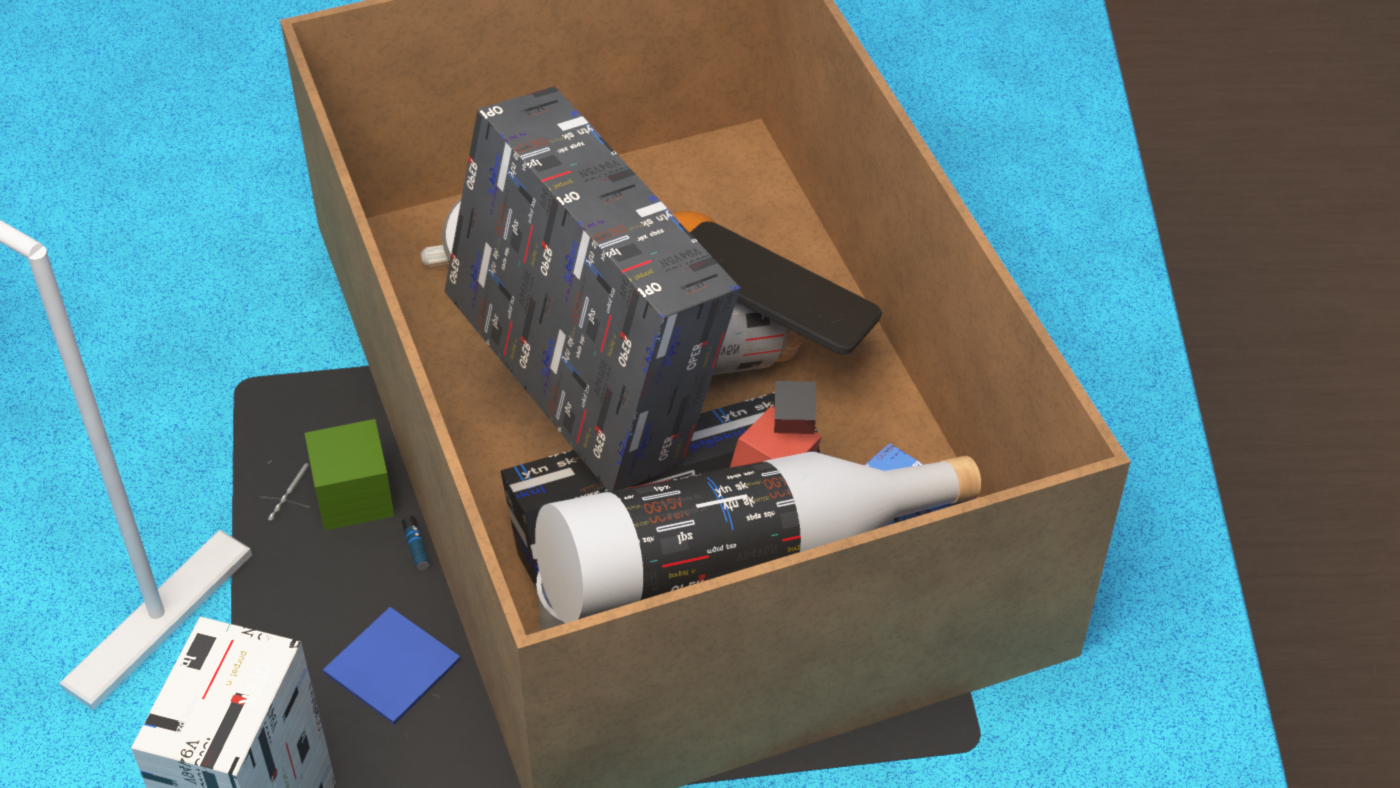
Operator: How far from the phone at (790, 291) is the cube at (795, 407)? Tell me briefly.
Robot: Roughly 0.18m in a straight line.
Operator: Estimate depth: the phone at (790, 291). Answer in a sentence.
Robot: The depth is 1.59m.
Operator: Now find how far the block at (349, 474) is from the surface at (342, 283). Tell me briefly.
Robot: 0.22m
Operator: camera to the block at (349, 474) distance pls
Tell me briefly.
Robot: Estimated at 1.52m.
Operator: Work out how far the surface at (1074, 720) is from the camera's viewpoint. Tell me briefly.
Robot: 1.46m or so.
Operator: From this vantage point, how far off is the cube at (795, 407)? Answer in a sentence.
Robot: The cube at (795, 407) sits about 1.43m away.
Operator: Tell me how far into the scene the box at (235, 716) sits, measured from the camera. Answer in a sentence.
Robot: The depth is 1.25m.
